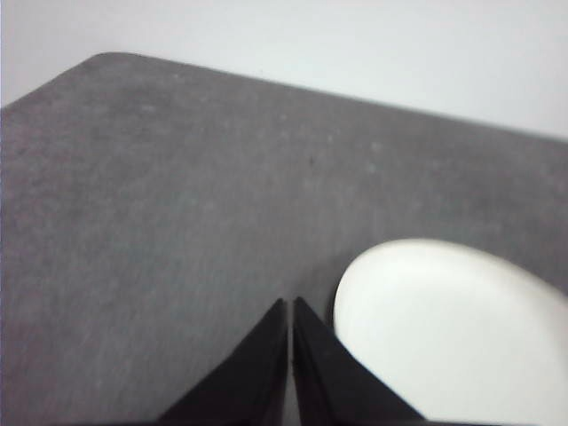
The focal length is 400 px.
**Along the line the hand is pointing, how far ahead of the fingertips does the white plate located at (x=452, y=334) lie?**
14.4 cm

**Is the target, the white plate located at (x=452, y=334), left or right of where the fingers are?**
Right

**How far should the fingers shift up or down, in the wrist frame, to be in line with the white plate located at (x=452, y=334)?**
Down: 11.8 cm

